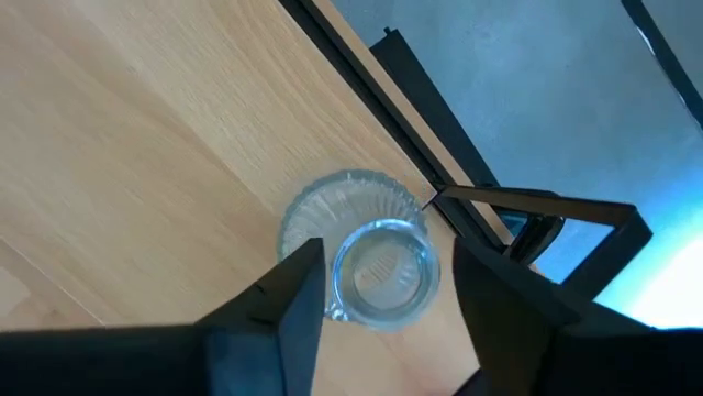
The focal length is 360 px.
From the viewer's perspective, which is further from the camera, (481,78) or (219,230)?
(481,78)

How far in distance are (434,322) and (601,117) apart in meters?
1.324

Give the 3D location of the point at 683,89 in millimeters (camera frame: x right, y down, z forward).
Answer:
(1227, -401, 1307)

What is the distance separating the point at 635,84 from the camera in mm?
1263

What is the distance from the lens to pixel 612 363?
50 millimetres

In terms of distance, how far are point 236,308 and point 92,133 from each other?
181 millimetres

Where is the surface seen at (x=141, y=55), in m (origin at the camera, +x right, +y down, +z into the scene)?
(-0.114, -0.078, 0.192)

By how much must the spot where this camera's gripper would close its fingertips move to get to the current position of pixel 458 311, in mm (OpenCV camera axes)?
(77, 73, 179)

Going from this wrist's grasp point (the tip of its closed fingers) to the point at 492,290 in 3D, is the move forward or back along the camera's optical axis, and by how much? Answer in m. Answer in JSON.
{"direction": "back", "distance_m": 0.028}

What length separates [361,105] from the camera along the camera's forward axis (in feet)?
0.713

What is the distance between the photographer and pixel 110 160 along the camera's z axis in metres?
0.193

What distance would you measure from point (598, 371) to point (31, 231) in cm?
24.7

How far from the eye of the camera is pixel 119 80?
19.1 centimetres

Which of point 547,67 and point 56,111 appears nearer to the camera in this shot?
point 56,111

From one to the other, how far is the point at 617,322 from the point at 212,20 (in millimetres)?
220

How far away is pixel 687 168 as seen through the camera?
52.66 inches

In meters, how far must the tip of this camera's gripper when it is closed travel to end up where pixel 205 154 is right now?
0.138

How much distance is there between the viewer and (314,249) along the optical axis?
9.7 centimetres

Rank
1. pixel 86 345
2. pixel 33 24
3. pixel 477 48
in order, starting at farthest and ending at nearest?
pixel 477 48, pixel 33 24, pixel 86 345

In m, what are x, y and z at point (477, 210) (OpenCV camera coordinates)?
(0.093, 0.009, 0.264)

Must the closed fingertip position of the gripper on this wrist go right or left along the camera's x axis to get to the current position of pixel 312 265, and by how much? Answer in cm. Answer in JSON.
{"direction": "left", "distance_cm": 2.0}

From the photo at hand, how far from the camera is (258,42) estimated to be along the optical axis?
8.01 inches

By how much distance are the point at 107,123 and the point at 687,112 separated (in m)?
1.800

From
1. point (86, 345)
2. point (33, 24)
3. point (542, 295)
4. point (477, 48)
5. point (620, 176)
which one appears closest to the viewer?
point (86, 345)

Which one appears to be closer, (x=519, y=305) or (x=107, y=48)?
(x=519, y=305)

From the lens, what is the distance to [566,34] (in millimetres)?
1199

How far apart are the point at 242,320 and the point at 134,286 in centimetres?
17.5
